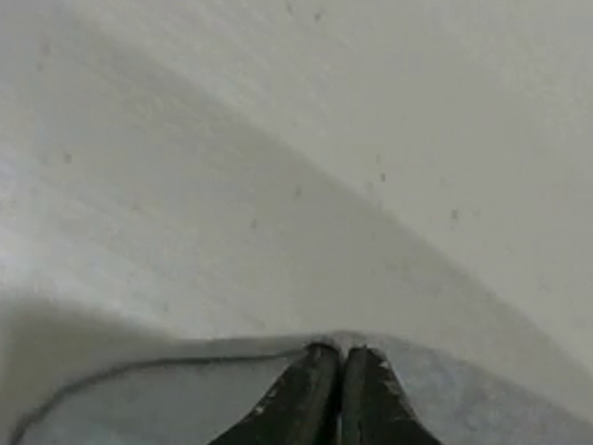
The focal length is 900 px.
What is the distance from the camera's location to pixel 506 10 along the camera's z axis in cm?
35.6

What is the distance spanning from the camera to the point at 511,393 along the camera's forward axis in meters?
0.356

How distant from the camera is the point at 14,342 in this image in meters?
0.232

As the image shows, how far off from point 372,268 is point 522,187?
0.090 meters

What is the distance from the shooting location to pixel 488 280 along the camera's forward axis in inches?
13.67

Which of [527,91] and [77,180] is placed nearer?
[77,180]

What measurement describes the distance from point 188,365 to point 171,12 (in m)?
0.101

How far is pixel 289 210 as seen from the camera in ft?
0.942

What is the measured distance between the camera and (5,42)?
0.232 metres

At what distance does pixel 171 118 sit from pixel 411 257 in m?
0.106

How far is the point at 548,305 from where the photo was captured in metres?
0.372

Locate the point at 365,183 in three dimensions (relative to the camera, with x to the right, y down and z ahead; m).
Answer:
(0.024, -0.013, 0.308)

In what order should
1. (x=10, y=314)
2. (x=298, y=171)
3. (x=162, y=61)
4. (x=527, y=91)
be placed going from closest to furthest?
(x=10, y=314) < (x=162, y=61) < (x=298, y=171) < (x=527, y=91)

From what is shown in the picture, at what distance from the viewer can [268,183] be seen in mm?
282

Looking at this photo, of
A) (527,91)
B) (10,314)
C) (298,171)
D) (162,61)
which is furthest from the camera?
(527,91)

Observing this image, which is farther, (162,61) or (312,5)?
(312,5)

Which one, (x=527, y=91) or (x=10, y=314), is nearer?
(x=10, y=314)

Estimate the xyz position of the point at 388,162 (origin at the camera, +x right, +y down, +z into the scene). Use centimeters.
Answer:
(3.3, -2.1, 31.5)

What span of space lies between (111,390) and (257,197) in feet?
0.240

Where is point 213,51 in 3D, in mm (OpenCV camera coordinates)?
(-24, -50, 270)

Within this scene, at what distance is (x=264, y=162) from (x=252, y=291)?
0.040 meters

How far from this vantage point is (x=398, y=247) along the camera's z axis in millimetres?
317

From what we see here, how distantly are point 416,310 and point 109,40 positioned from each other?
0.143 meters
